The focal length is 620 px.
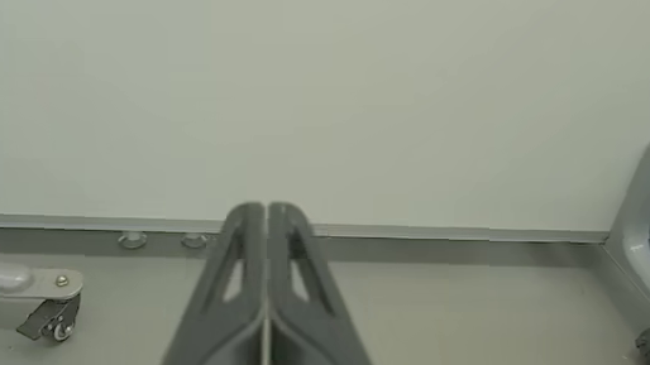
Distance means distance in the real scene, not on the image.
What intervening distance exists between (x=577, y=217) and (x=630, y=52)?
0.774 feet

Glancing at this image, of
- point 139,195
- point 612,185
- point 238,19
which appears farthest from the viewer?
point 612,185

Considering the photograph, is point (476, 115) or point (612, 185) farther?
point (612, 185)

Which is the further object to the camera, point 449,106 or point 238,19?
point 449,106

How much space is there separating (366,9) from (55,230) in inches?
20.83

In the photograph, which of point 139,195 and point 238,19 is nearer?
point 238,19

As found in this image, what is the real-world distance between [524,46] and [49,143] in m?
0.564

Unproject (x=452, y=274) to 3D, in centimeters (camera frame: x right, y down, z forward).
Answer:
(17.7, 13.0, 90.3)

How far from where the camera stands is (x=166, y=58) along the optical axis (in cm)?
67.9

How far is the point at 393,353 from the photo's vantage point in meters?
0.761

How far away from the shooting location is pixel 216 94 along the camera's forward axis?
71.1 cm

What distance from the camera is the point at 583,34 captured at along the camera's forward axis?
0.746m

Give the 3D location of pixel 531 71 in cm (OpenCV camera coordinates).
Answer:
(23.9, -13.0, 76.0)

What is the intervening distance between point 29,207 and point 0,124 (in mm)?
120

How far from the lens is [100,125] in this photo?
27.86 inches

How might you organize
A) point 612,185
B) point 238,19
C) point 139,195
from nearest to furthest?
1. point 238,19
2. point 139,195
3. point 612,185

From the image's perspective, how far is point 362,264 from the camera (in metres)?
0.896

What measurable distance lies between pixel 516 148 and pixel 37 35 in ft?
1.927

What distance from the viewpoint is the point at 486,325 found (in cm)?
82.6

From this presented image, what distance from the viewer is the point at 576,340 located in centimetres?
82.6

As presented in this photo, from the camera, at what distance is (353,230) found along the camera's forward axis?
2.777ft

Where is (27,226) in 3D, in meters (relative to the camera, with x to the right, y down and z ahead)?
(-0.387, 0.058, 0.769)

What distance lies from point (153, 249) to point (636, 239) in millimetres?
662
